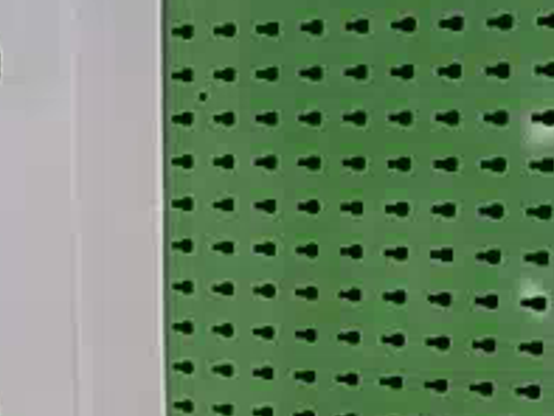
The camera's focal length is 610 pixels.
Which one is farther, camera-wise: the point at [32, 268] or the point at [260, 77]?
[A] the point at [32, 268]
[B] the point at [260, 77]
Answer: B
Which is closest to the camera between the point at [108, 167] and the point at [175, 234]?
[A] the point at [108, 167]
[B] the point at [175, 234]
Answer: A
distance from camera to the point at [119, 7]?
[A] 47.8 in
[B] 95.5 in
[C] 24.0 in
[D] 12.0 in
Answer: C
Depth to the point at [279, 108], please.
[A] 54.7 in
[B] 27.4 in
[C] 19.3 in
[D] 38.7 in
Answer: B
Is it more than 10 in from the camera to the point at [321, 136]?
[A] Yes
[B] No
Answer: A
